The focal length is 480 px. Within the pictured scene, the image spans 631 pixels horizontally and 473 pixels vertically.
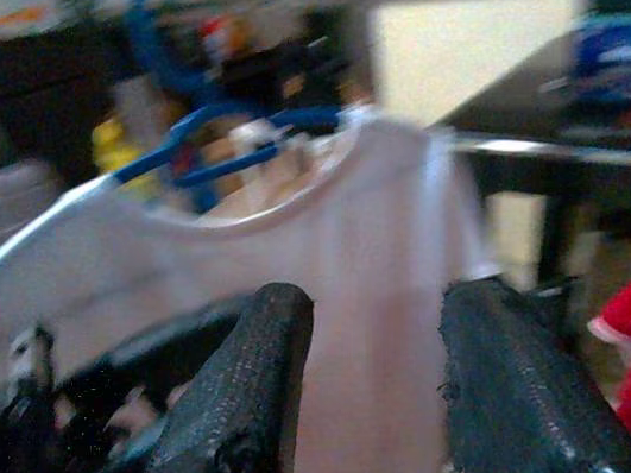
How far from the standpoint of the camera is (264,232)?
0.324 m

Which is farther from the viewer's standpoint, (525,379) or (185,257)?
(185,257)

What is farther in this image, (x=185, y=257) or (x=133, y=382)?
(x=185, y=257)

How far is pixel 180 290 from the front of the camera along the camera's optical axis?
1.021 feet

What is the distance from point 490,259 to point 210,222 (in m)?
0.248

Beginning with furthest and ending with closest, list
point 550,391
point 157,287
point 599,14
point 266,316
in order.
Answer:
point 599,14, point 157,287, point 266,316, point 550,391

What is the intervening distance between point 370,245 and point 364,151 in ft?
0.247

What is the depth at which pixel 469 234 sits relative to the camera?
0.404m

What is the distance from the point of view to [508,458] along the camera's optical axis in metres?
0.065

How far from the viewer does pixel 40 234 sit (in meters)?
0.267

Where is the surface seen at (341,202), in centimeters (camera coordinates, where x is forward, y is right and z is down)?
(35.7, 1.9, -2.5)

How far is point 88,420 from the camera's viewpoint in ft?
0.677

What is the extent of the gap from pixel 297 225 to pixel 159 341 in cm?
14.8

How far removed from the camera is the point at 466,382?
7.9cm

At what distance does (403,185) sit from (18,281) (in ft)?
0.865

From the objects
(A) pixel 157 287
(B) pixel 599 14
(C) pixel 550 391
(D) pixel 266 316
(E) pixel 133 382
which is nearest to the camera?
(C) pixel 550 391

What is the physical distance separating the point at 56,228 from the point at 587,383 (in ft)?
0.909

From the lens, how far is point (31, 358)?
19.7 centimetres

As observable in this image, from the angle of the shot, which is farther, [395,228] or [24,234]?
[395,228]

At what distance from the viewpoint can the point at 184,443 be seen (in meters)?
0.060

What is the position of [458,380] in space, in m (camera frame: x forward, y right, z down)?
(0.084, 0.026, 0.026)

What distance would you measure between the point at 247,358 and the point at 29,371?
16.3 centimetres

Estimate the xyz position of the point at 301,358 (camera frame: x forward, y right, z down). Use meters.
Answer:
(0.078, -0.002, 0.020)
